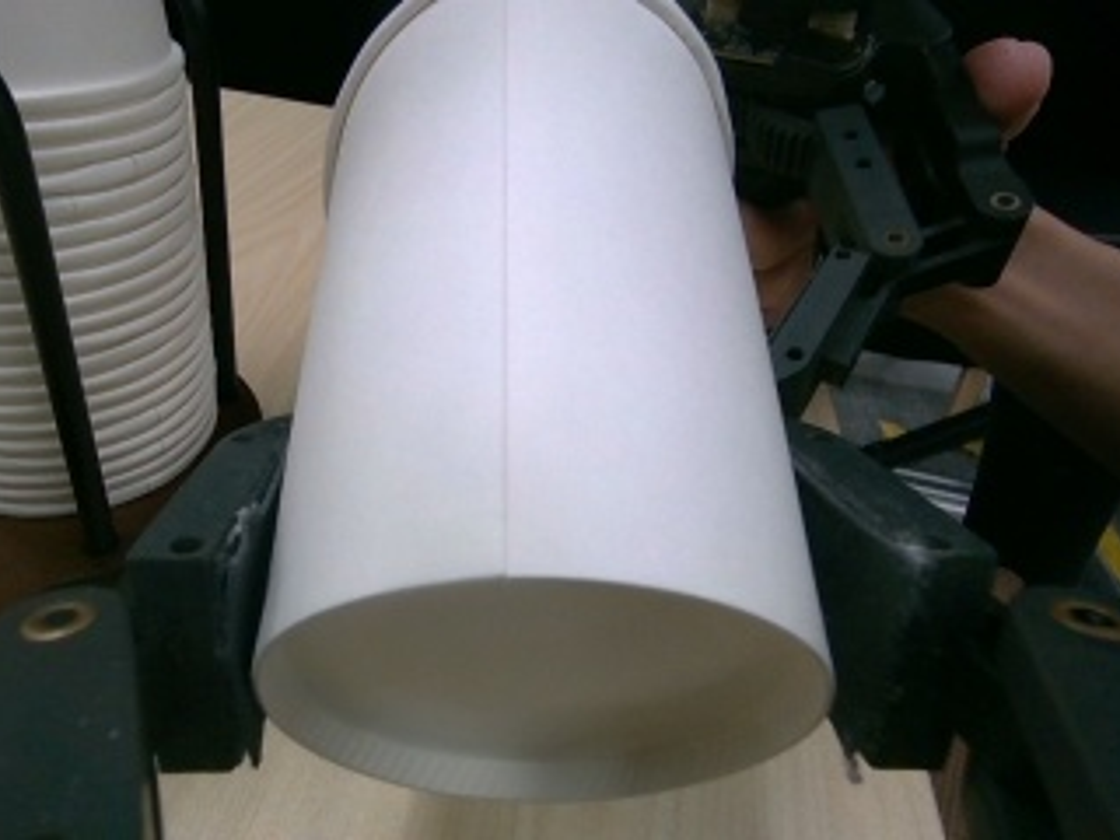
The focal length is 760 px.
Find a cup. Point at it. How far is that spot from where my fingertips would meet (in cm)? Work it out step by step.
Where the fingertips would meet: pixel (517, 471), depth ≈ 11.4 cm
Cup: pixel (533, 435), depth ≈ 6.3 cm
Forward = object depth - fingertip depth = 6.3 - 11.4 = -5.1 cm
Right of the fingertips ≈ -0.3 cm
Down from the fingertips ≈ -0.6 cm
Distance = sqrt(forward^2 + right^2 + down^2) = sqrt((-5.1)^2 + (-0.3)^2 + (-0.6)^2) = 5.1 cm
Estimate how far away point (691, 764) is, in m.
0.081
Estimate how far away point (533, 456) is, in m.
0.062
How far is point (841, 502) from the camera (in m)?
0.076
